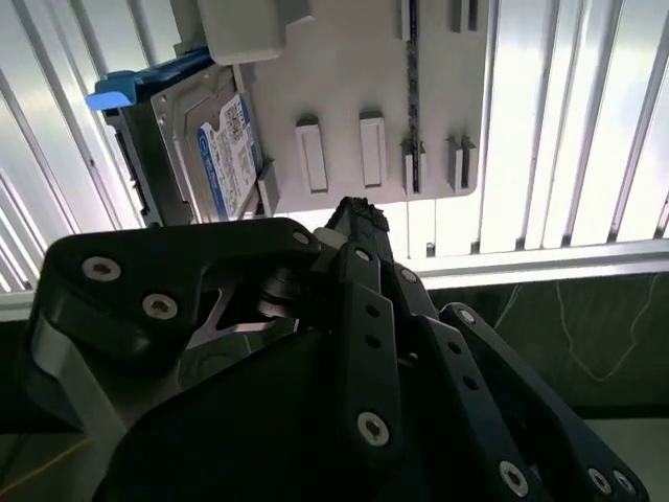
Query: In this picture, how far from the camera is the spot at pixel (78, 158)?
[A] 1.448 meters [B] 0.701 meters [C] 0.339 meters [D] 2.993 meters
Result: [C]
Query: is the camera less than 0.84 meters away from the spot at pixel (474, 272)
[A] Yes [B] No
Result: [A]
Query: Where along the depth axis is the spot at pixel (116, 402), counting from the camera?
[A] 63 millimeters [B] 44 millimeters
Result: [A]
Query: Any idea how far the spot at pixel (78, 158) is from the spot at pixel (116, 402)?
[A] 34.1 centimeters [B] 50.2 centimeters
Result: [A]
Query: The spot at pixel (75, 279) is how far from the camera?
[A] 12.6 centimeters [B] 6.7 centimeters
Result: [B]
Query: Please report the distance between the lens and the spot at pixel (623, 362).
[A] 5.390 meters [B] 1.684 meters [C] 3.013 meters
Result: [B]
